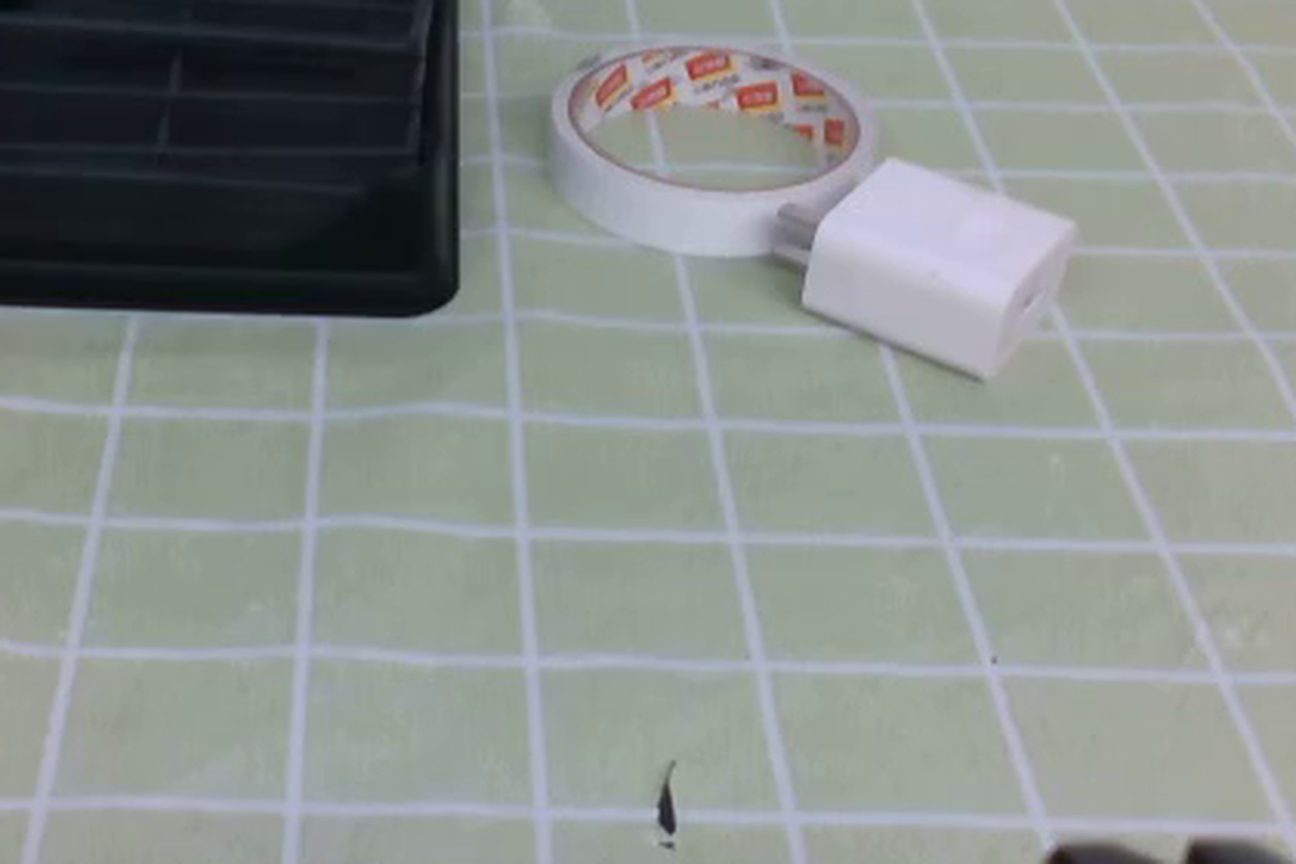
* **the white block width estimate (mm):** 63
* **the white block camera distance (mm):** 480
